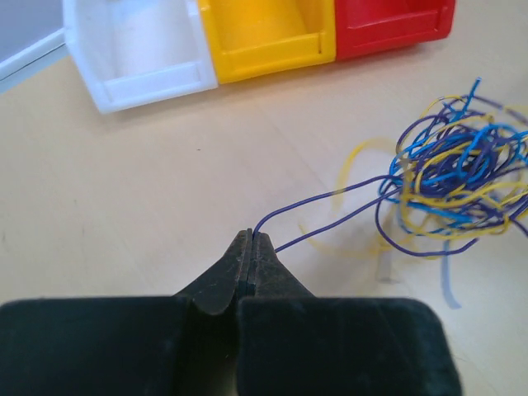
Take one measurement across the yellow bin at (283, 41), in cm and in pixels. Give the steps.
True span ≈ 12.0 cm
Opposite edges: (209, 41), (335, 41)
Apparent span = 335 - 209 = 126 px
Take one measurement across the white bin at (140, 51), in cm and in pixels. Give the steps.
True span ≈ 11.8 cm
Opposite edges: (74, 59), (202, 29)
Apparent span = √((202 - 74)² + (59 - 29)²) = 131 px
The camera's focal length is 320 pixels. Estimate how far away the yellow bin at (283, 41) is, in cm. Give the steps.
Distance = focal length × true span / apparent span = 320 × 12.0 / 126 = 30.5 cm
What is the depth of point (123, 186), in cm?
32.5
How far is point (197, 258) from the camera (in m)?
0.302
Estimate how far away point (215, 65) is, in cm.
30.5
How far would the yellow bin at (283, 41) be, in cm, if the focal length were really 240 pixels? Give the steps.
Distance = focal length × true span / apparent span = 240 × 12.0 / 126 = 22.9 cm
